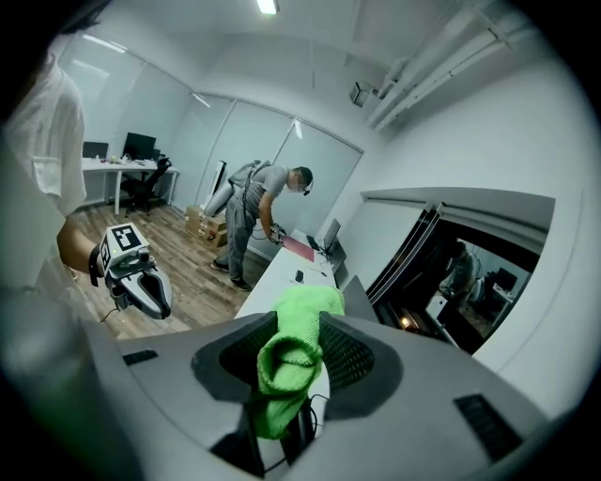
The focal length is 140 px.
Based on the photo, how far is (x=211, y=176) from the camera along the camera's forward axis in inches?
84.18

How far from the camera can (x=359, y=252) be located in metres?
1.470

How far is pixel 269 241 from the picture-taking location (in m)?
2.427

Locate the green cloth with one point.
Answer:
(287, 367)

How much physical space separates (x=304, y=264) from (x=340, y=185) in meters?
1.442

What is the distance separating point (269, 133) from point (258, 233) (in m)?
1.658

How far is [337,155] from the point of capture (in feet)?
6.316

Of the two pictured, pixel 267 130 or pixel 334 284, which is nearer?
pixel 334 284

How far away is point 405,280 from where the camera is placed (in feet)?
2.954

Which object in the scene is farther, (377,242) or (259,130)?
(259,130)

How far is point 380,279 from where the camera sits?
1025 millimetres

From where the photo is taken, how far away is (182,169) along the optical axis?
2098mm

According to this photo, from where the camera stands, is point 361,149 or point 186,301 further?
point 361,149

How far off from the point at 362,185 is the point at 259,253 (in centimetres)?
205.0

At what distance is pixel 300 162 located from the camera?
79.00 inches

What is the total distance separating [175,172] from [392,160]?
11.638ft

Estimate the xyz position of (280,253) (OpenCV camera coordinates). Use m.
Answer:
(-0.179, 0.094, 1.278)

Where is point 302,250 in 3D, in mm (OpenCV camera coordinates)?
(31, 85, 1595)
